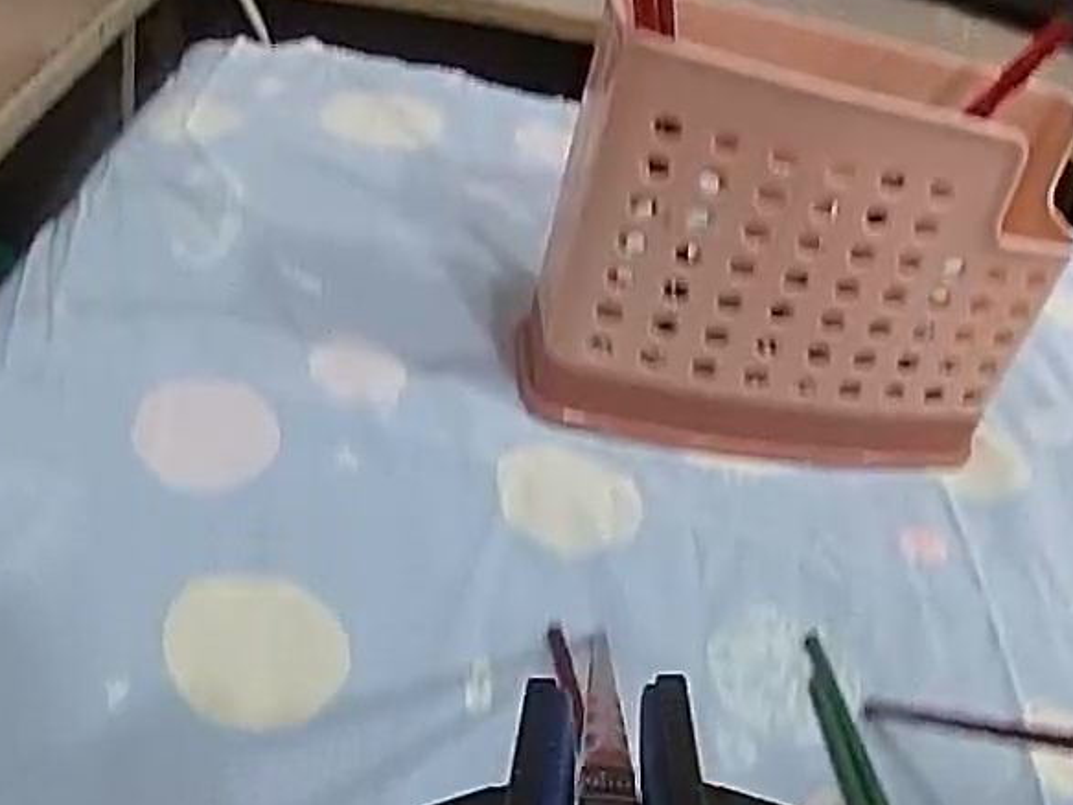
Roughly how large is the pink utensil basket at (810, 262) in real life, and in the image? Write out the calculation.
True size ~ 16.0 cm
Edges: (754, 456), (861, 33)
Size in the image = sqrt((861 - 754)**2 + (456 - 33)**2) = 436 px
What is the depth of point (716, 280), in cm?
37.2
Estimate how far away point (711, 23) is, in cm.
37.2
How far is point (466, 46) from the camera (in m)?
0.689
